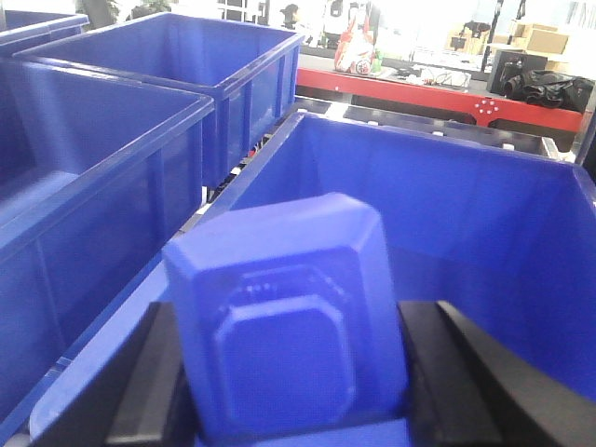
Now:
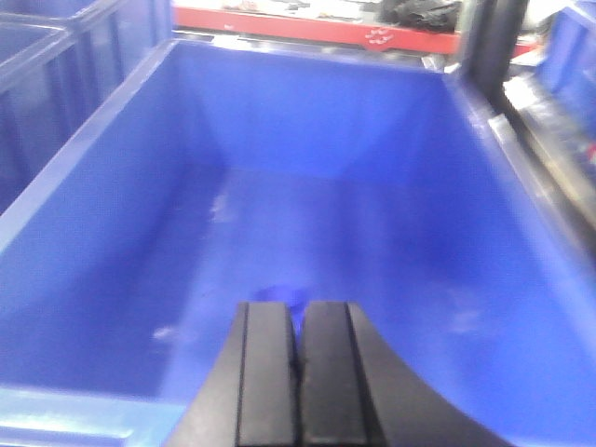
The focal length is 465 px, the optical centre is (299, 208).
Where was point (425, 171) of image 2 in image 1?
[542, 264]
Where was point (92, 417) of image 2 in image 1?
out of view
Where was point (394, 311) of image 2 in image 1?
hidden
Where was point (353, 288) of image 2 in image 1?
hidden
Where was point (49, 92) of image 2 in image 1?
[190, 150]
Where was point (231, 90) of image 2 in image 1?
[348, 161]
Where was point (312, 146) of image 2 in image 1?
[421, 222]
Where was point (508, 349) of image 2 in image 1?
out of view
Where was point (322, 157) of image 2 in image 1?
[430, 234]
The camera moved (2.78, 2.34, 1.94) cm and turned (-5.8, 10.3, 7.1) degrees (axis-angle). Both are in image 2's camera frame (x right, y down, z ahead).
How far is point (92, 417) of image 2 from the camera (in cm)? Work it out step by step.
Match in image 1: out of view, so can't triangulate
Depth by eye ≈ 19.4 cm
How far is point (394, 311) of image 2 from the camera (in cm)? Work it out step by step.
Match in image 1: hidden, so can't triangulate
Depth by eye ≈ 46.5 cm
